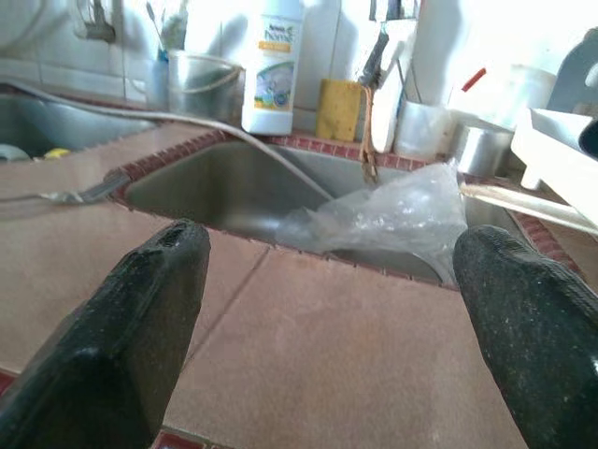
closest to cam between the spot at pixel (8, 93) and the spot at pixel (212, 110)? spot at pixel (212, 110)
closest to cam between the spot at pixel (584, 181) and the spot at pixel (207, 87)? spot at pixel (584, 181)
closest to cam between the spot at pixel (86, 234) and the spot at pixel (342, 21)? spot at pixel (86, 234)
Find the depth of the spot at pixel (307, 79). (Unit: cm) Just the number. 61.6
What is the direct line distance between the spot at pixel (342, 21) and the spot at pixel (584, 181), in cm? Just the number. 41.5
